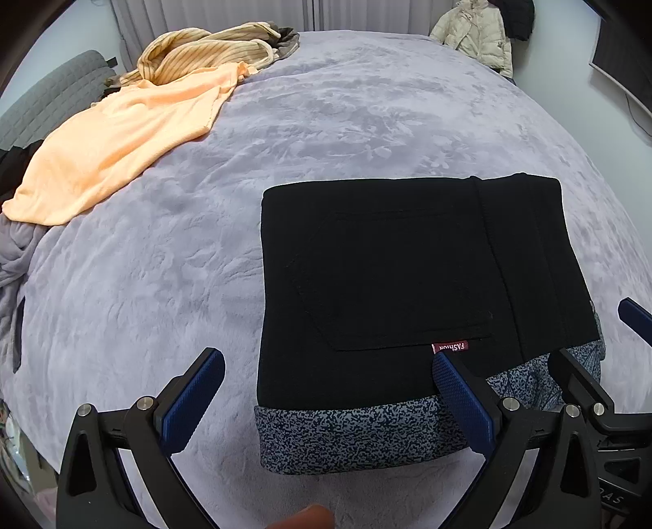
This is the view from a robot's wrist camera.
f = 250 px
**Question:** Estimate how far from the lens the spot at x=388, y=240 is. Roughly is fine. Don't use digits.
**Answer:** Sixteen centimetres

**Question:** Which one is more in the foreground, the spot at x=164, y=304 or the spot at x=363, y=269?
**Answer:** The spot at x=363, y=269

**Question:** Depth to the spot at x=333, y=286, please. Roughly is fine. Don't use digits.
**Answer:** Fourteen centimetres

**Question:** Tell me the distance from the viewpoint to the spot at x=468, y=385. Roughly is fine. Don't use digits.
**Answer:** Eight centimetres

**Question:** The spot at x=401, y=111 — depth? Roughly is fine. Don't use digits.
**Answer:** Thirty-two centimetres

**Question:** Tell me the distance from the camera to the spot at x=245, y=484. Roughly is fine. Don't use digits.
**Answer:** Thirteen centimetres

